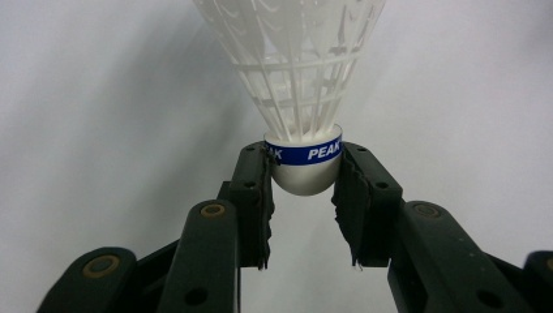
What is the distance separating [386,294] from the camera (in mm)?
176

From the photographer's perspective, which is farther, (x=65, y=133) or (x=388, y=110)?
(x=388, y=110)

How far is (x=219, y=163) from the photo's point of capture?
155 millimetres

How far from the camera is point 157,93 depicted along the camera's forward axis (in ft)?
0.48

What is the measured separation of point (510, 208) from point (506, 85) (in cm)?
7.9

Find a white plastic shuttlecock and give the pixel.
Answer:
(300,78)

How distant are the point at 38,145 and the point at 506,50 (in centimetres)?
26.9

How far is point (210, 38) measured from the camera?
148mm

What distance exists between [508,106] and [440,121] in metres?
0.05

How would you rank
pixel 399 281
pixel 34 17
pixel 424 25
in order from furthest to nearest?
1. pixel 424 25
2. pixel 34 17
3. pixel 399 281

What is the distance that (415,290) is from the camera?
63 mm

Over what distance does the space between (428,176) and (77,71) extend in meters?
0.20

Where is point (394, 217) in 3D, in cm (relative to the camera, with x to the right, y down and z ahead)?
(3.1, 1.6, 7.3)

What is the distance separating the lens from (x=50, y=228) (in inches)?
5.74

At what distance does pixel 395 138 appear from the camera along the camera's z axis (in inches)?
6.59

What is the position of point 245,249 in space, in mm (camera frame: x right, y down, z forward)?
(-8, 24, 74)

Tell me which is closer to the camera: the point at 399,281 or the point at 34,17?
the point at 399,281

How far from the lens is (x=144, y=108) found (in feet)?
0.48
